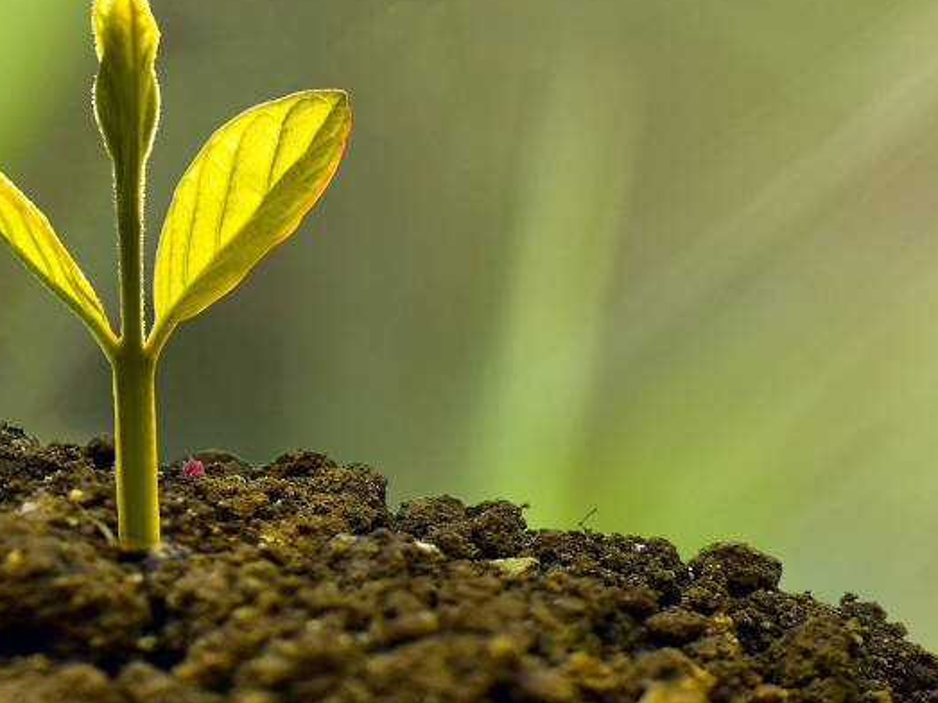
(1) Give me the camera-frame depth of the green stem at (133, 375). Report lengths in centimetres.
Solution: Close to 30.1 cm.
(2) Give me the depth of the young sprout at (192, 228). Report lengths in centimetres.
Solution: Close to 30.8 cm.
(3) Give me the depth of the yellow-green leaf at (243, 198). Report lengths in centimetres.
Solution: Close to 30.7 cm.
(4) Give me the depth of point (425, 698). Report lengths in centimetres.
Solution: Close to 26.0 cm.
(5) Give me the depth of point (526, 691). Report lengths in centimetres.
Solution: Close to 26.8 cm.
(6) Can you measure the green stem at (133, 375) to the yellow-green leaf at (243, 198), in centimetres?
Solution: 2.5 cm
